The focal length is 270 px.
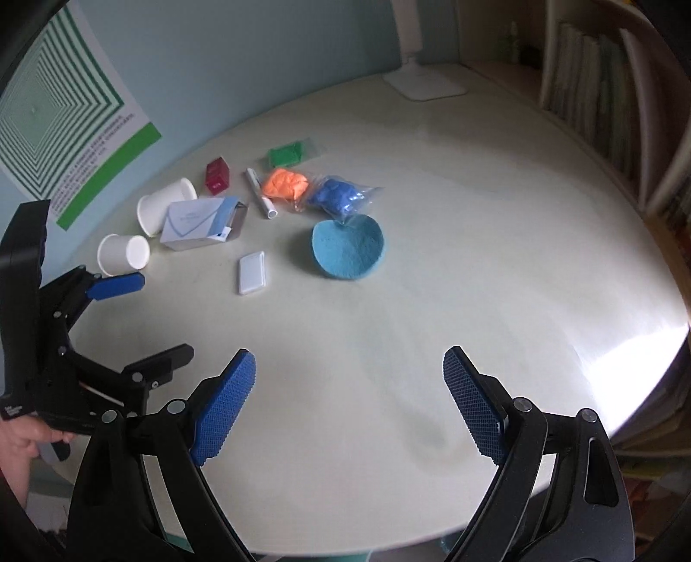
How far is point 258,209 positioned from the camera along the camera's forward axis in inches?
11.89

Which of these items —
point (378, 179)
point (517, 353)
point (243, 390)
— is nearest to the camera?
point (243, 390)

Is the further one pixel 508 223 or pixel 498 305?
pixel 508 223

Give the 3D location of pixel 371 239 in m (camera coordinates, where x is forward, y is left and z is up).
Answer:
(0.234, -0.020, 0.037)

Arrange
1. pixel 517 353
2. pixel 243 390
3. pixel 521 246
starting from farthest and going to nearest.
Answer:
pixel 521 246
pixel 517 353
pixel 243 390

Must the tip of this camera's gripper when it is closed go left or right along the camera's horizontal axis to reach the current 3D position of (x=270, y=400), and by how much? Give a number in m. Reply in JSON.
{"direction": "left", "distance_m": 0.067}

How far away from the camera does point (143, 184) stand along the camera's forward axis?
0.47 m

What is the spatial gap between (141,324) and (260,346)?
0.681 feet

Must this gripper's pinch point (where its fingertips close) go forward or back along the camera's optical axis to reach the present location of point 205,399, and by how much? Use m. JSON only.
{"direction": "back", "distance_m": 0.055}

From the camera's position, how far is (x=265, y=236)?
11.01 inches

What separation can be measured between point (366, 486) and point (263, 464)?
8.8 centimetres

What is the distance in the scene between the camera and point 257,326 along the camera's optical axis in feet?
0.77

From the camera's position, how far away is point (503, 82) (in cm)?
34.1

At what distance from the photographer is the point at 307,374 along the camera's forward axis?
0.672 ft

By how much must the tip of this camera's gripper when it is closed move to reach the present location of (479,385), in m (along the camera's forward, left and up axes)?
(-0.049, -0.045, 0.000)

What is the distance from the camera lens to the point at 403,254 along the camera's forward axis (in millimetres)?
232

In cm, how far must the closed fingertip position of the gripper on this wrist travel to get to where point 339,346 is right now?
8.2

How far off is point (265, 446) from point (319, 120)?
44.1cm

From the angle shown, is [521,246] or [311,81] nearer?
[521,246]

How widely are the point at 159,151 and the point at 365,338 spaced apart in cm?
59.1

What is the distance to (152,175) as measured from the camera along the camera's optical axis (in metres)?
0.46

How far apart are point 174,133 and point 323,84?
13.17 inches

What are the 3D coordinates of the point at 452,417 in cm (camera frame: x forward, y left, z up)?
(16.6, -7.6, -10.1)

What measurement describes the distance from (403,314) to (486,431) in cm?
14.3

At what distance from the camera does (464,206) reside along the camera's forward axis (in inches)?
9.45

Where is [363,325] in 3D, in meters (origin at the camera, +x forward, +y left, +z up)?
(0.213, -0.012, -0.036)
